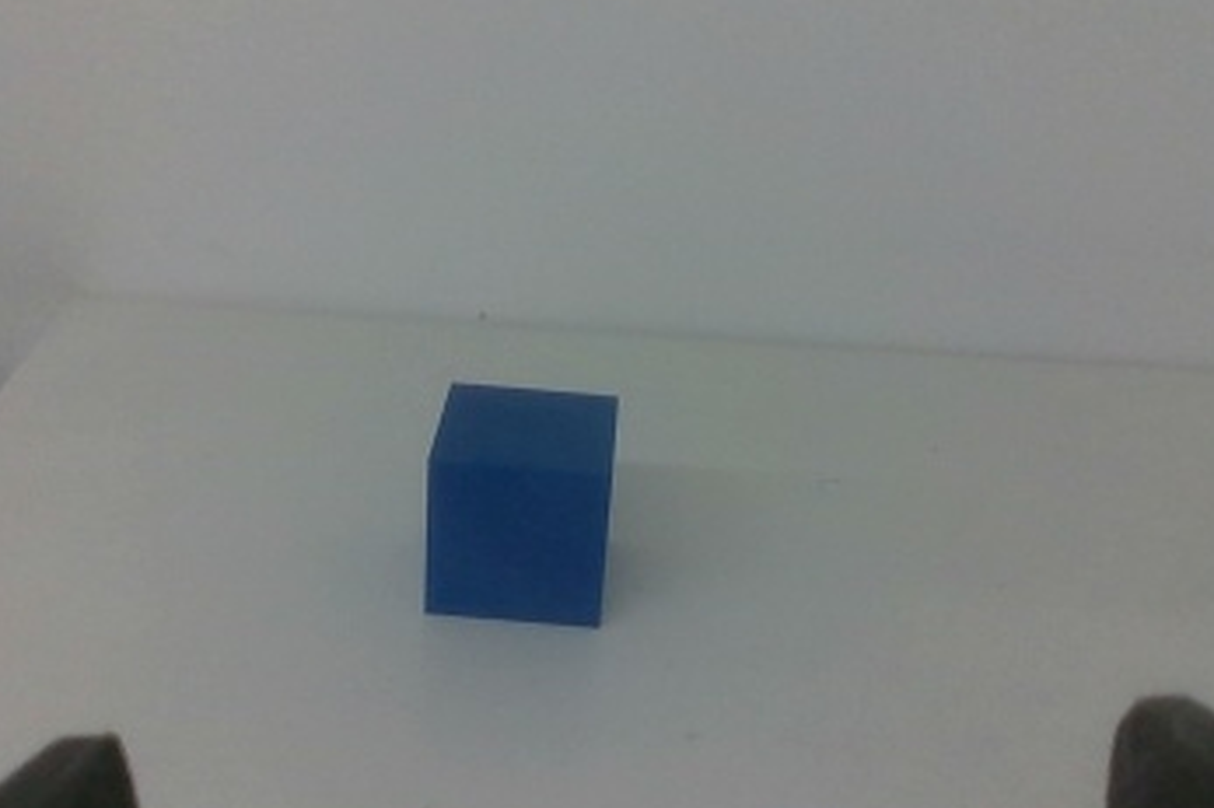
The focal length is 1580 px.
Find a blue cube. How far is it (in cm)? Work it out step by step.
Position in the image: (523, 501)
Edge pixels: (509, 622), (527, 388)
Apparent size = sqrt((527 - 509)^2 + (622 - 388)^2) = 235 px
Actual size: about 6.9 cm
Depth = focal length * actual size / apparent size = 1580 * 6.9 / 235 = 46.4 cm
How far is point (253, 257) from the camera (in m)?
0.638
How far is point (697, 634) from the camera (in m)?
0.460
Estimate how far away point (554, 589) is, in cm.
45.5
